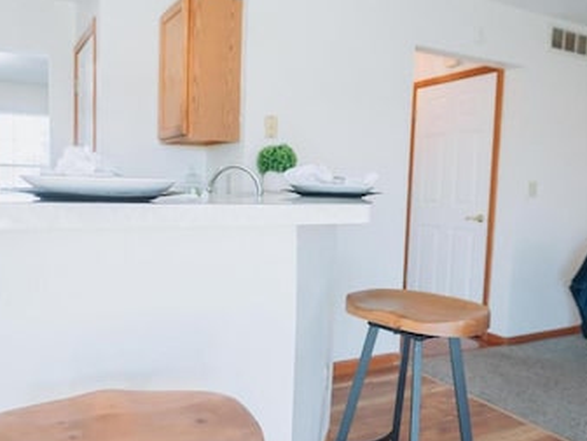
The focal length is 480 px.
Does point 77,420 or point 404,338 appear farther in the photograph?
point 404,338

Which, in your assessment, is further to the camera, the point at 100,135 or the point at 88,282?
the point at 100,135

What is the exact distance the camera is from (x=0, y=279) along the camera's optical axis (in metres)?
0.81

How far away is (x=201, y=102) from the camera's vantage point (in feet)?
8.40

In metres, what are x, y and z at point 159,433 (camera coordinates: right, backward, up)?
(-0.19, -0.66, -0.30)

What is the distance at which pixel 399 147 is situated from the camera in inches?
129

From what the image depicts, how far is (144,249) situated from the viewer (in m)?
0.96

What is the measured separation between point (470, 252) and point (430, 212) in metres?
0.48

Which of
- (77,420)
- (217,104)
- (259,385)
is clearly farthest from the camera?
(217,104)

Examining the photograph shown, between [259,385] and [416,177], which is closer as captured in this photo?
[259,385]

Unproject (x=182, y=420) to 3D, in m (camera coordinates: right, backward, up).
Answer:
(-0.17, -0.70, -0.30)

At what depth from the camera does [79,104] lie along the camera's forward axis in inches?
132

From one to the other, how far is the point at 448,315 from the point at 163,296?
84cm

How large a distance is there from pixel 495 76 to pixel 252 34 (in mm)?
2167

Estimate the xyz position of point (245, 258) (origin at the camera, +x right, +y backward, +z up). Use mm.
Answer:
(-114, -1068, -83)

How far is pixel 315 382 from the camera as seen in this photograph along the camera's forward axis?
5.28 feet

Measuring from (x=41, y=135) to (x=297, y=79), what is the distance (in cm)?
530

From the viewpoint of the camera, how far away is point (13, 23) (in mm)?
3155

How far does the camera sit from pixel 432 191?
14.2ft

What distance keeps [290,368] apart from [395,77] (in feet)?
8.20

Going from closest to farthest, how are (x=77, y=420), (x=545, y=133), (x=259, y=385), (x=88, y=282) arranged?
(x=77, y=420) → (x=88, y=282) → (x=259, y=385) → (x=545, y=133)

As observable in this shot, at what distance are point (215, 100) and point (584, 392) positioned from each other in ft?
8.79

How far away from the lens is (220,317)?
106cm
